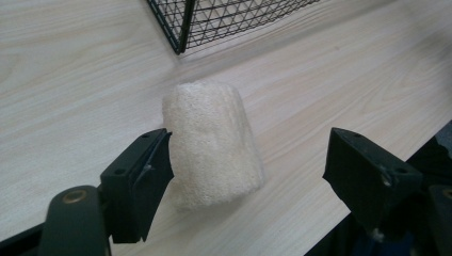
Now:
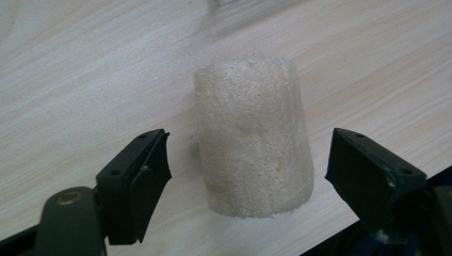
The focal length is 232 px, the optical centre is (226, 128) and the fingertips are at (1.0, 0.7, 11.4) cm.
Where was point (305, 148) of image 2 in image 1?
[253, 148]
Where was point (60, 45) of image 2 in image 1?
[48, 88]
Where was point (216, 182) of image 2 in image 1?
[181, 179]
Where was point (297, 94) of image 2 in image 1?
[242, 107]
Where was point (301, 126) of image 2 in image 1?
[247, 130]
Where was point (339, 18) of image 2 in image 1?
[271, 73]
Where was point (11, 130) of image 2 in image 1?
out of view
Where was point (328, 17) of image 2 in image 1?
[263, 72]
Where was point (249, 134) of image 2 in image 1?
[206, 133]
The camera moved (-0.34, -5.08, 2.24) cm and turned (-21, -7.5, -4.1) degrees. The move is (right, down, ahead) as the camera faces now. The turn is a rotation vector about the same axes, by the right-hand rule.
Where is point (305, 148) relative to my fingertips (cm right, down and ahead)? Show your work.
In image 1: (253, 148)
Lens distortion: small
Corrected for the turn = (253, 148) rotated by (21, 7.5, 4.1) degrees = (288, 64)
Parallax in y = 64 - 148 = -84 px
Pixels from centre = 64 - 128 = -64 px
Depth = (focal length * move down - pixels from centre * move ahead) / parallax = (232 * (-5.08) - (-64) * 2.24) / (-84) = (-1178.56 - (-143.36)) / (-84) = -1035.2 / (-84) = 12.3 cm
Right of the camera = (x - centre x) * depth / focal length = (305 - 226) * 12.3 / 232 = 4.2 cm
Down from the camera = (y - centre y) * depth / focal length = (148 - 128) * 12.3 / 232 = 1.1 cm
From the fingertips = (right, down, depth) - fingertips = (4.2, 1.1, 12.3) - (1.0, 0.7, 11.4) = (3.2, 0.4, 0.9) cm
Is that point where the fingertips would close? maybe
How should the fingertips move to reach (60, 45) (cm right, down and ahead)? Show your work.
In image 1: (48, 88)
Lens distortion: small
Corrected for the turn = (48, 88) rotated by (21, 7.5, 4.1) degrees = (77, -15)
Parallax in y = -15 - 45 = -60 px
Pixels from centre = -15 - 128 = -143 px
Depth = (focal length * move down - pixels from centre * move ahead) / parallax = (232 * (-5.08) - (-143) * 2.24) / (-60) = (-1178.56 - (-320.32)) / (-60) = -858.24 / (-60) = 14.3 cm
Right of the camera = (x - centre x) * depth / focal length = (60 - 226) * 14.3 / 232 = -10.2 cm
Down from the camera = (y - centre y) * depth / focal length = (45 - 128) * 14.3 / 232 = -5.1 cm
From the fingertips = (right, down, depth) - fingertips = (-10.2, -5.1, 14.3) - (1.0, 0.7, 11.4) = (-11.2, -5.8, 2.9) cm
Is that point where the fingertips would close? no
